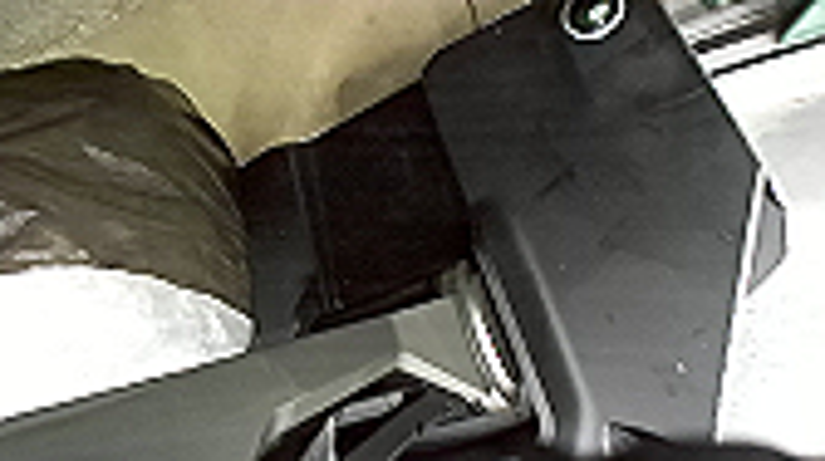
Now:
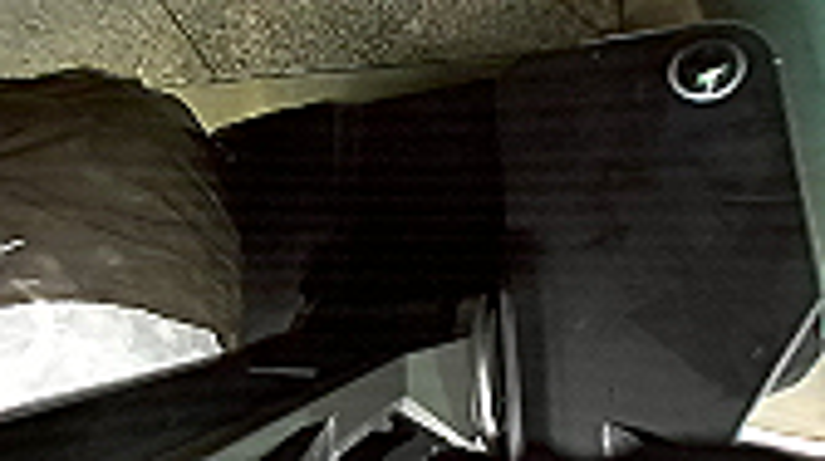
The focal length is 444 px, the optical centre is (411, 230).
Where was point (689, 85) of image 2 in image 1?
[584, 27]
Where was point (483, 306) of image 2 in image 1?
[464, 271]
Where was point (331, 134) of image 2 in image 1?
[288, 176]
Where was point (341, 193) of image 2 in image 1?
[312, 226]
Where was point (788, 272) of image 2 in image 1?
[724, 153]
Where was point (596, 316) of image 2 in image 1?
[573, 252]
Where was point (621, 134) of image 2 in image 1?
[541, 88]
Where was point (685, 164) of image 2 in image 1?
[603, 93]
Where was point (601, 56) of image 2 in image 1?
[502, 30]
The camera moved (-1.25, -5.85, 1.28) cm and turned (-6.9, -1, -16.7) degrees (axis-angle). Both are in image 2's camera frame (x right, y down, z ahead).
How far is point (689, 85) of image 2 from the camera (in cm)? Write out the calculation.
Match in image 1: (584, 27)
Lens distortion: small
Without the rotation = (584, 27) rotated by (6.9, 1, 16.7) degrees = (666, 22)
Disparity in y = 22 - 85 = -63 px
Pixels from centre = 22 - 230 = -208 px
Depth = (focal length * move down - pixels from centre * move ahead) / disparity = (444 * (-5.85) - (-208) * 1.28) / (-63) = (-2597.4 - (-266.24)) / (-63) = -2331.16 / (-63) = 37.0 cm
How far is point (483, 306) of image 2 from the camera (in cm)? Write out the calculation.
Match in image 1: (464, 271)
Lens distortion: small
Without the rotation = (464, 271) rotated by (6.9, 1, 16.7) degrees = (465, 233)
Disparity in y = 233 - 306 = -73 px
Pixels from centre = 233 - 230 = 3 px
Depth = (focal length * move down - pixels from centre * move ahead) / disparity = (444 * (-5.85) - 3 * 1.28) / (-73) = (-2597.4 - 3.84) / (-73) = -2601.24 / (-73) = 35.6 cm
